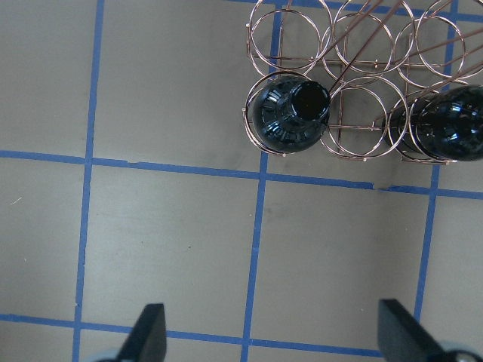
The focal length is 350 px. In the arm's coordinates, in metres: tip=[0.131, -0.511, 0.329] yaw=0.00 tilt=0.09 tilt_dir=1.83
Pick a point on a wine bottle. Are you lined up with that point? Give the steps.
Wine bottle: at (290, 107)
Spot straight below the gripper: (258, 221)
Error right in the picture: about 0.019 m
Error up in the picture: about 0.107 m
Picture right, in the arm's axes = (cos(yaw), sin(yaw)) = (cos(0.00), sin(0.00)) = (1.000, 0.000)
Picture up, in the arm's axes = (-sin(yaw), cos(yaw)) = (0.000, 1.000)
Move = error right * picture right + error up * picture up = 0.019 * (1.000, 0.000) + 0.107 * (0.000, 1.000) = (0.019, 0.107) m
Goal = tip + move = (0.131, -0.511) + (0.019, 0.107) = (0.150, -0.404) m
Length of the move = sqrt(0.019^2 + 0.107^2) = 0.109 m
Lined up (within 0.02 m)? 0.109 >= 0.02, so no
